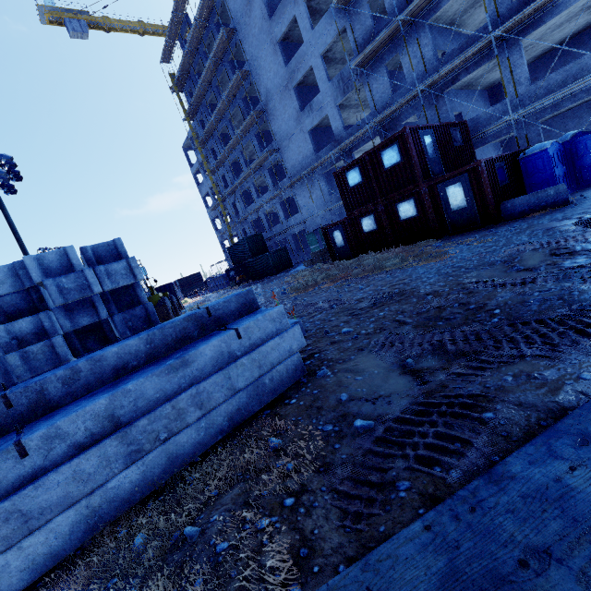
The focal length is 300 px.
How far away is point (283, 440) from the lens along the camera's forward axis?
10.5 feet

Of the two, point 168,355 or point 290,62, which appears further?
point 290,62

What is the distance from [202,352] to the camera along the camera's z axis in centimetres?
370

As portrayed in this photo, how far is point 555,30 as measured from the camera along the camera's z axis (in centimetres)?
1666

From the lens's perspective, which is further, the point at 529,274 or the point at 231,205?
the point at 231,205

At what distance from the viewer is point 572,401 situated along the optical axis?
234 centimetres

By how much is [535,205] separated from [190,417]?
13.5 metres

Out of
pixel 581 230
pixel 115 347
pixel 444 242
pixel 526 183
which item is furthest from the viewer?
pixel 526 183

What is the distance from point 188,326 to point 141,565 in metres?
2.58

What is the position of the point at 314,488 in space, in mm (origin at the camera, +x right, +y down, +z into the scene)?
(157, 1607, 2455)

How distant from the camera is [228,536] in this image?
2.07m

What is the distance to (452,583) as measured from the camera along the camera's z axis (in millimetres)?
1474

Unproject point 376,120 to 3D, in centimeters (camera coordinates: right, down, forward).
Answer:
(570, -1233, 2083)

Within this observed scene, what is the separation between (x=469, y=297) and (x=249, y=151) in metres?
40.6

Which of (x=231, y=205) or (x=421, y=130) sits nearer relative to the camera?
(x=421, y=130)

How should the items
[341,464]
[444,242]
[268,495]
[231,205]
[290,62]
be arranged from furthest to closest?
1. [231,205]
2. [290,62]
3. [444,242]
4. [341,464]
5. [268,495]

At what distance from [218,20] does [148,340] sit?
140ft

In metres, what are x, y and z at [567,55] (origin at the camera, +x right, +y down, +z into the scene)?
(17.70, -15.60, 19.23)

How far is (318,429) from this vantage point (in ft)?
10.4

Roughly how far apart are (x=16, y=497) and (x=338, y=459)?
9.12 feet

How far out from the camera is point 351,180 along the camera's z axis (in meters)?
16.4

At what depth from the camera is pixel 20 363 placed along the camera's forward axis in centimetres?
377

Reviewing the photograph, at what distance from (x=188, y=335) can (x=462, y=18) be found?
27.3 meters
